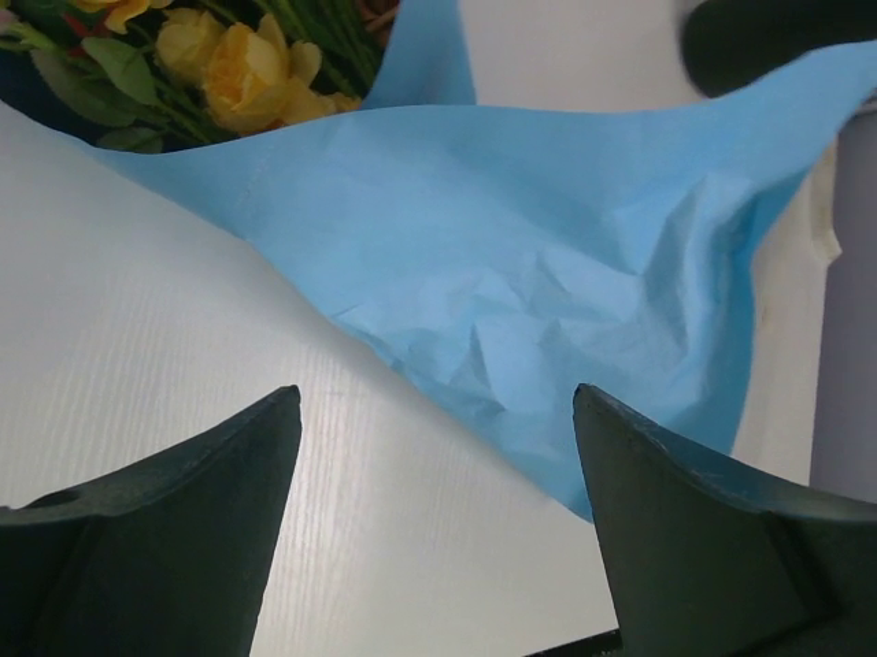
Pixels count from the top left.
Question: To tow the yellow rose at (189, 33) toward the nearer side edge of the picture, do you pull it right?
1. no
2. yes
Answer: 1

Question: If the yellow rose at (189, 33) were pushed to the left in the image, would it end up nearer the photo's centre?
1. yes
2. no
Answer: 2

